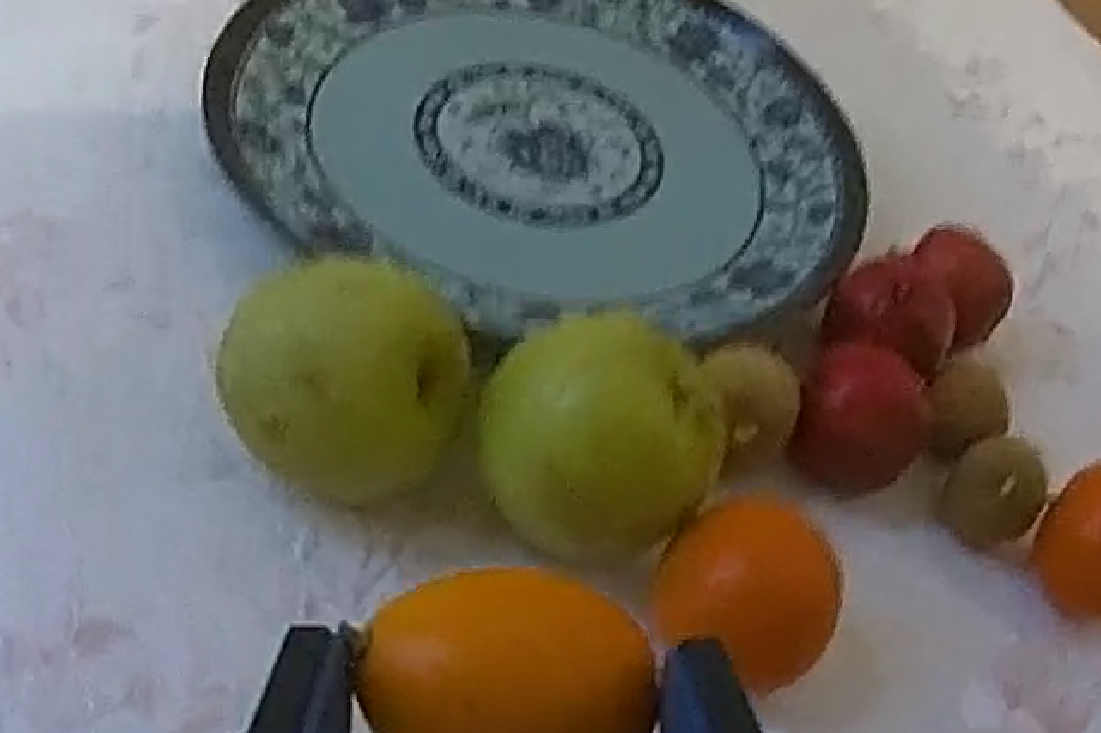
The real width of the smooth green apple located at x=344, y=369 is roughly 46 millimetres.
Looking at the smooth green apple located at x=344, y=369 and the brownish-yellow round fruit located at x=964, y=392, the one further back is the brownish-yellow round fruit.
Looking at the blue patterned plate and the orange located at x=754, y=579, the one further back is the blue patterned plate.
